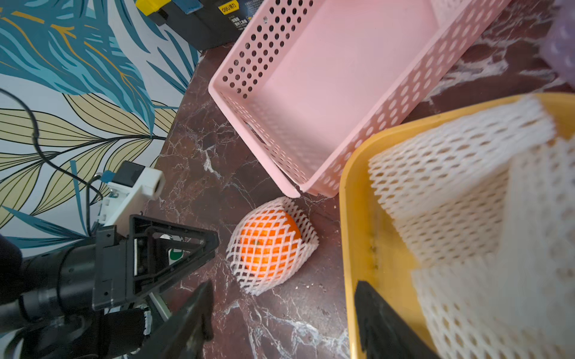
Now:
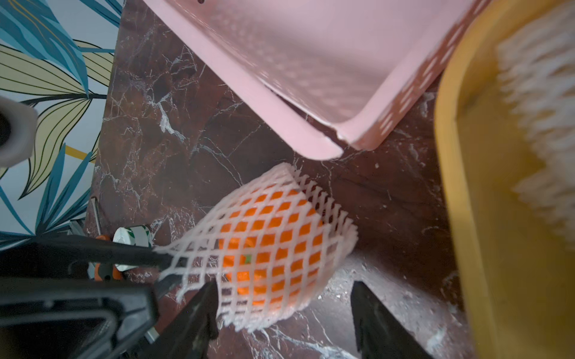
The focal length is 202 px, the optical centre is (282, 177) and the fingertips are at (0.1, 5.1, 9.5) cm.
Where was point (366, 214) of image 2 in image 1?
[327, 235]
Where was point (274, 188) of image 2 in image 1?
[271, 207]
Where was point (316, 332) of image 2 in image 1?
[292, 312]
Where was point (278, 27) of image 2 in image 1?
[287, 119]
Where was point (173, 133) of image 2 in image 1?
[212, 172]
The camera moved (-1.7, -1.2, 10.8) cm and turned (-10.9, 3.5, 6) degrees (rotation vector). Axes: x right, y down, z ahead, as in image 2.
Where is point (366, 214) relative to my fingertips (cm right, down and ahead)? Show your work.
Same point in image 1: (327, 235)
Lens distortion: small
Corrected for the turn = (327, 235) rotated by (10.9, -3.5, -6) degrees = (317, 191)
Parallax in x = 317 - 366 = -49 px
Pixels from centre = 317 - 282 = 35 px
Depth = (focal length * move right - pixels from centre * move ahead) / parallax = (202 * (-1.7) - 35 * 10.8) / (-49) = (-343.4 - 378) / (-49) = -721.4 / (-49) = 14.7 cm
Right of the camera ≈ 6.2 cm
Down from the camera ≈ 2.5 cm
From the fingertips = (right, down, depth) - fingertips = (6.2, 2.5, 14.7) - (0.1, 5.1, 9.5) = (6.1, -2.6, 5.2) cm
Between the fingers? no
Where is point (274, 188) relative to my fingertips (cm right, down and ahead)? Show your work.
Same point in image 1: (271, 207)
Lens distortion: small, but non-square pixels can throw off triangulation
Estimated depth ≈ 13.5 cm
Right of the camera = (x - centre x) * depth / focal length = (274 - 282) * 13.5 / 202 = -0.5 cm
Down from the camera = (y - centre y) * depth / focal length = (188 - 177) * 13.5 / 202 = 0.7 cm
From the fingertips = (right, down, depth) - fingertips = (-0.5, 0.7, 13.5) - (0.1, 5.1, 9.5) = (-0.6, -4.4, 4.0) cm
Between the fingers? no
